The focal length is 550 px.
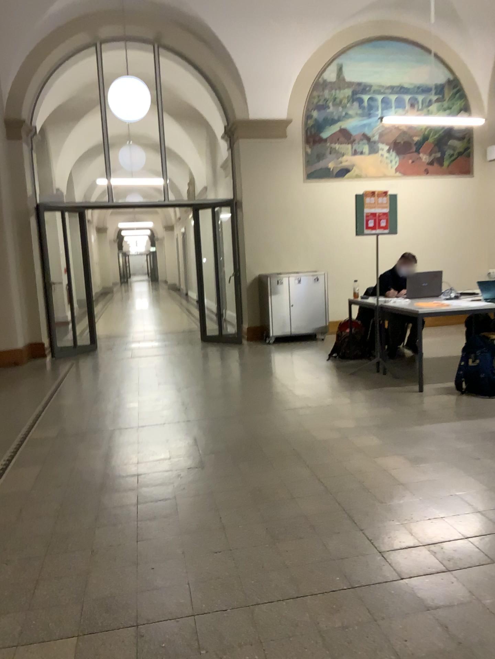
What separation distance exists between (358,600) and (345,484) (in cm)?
100

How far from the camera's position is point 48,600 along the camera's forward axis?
2086 mm

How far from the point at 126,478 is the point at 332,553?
1.39 m

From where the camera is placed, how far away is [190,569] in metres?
2.23

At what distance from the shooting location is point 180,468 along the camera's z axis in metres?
3.31

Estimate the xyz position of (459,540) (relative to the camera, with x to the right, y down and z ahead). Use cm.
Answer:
(90, 93, 233)

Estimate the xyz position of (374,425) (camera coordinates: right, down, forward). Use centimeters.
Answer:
(91, 73, 394)

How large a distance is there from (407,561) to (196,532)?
933mm

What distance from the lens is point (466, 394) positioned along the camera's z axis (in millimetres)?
4531

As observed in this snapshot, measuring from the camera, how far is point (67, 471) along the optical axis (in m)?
3.36

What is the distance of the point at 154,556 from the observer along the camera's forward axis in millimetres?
2346

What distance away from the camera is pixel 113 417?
4.45 meters

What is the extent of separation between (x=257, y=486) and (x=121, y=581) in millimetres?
1000

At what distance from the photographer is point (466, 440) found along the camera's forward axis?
3.52 m

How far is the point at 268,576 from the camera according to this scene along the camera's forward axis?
7.05ft

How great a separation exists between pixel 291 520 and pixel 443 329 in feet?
9.16

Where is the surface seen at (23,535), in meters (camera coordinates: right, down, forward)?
(-1.05, 1.01, 2.59)
